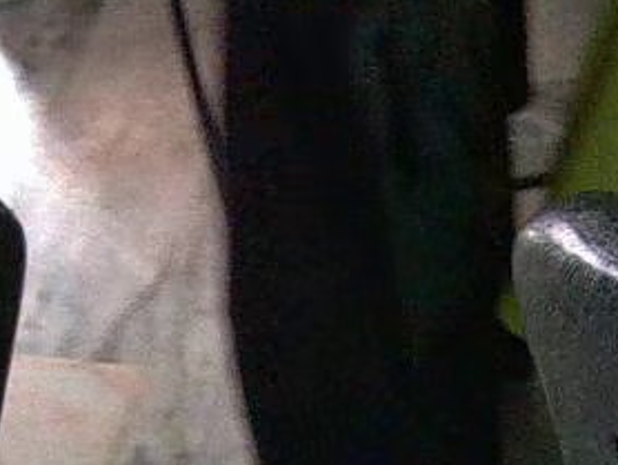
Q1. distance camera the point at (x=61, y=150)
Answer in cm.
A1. 117.8 centimetres

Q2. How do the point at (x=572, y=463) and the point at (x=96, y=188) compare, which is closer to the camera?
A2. the point at (x=572, y=463)

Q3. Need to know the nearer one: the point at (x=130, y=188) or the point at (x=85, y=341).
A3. the point at (x=85, y=341)

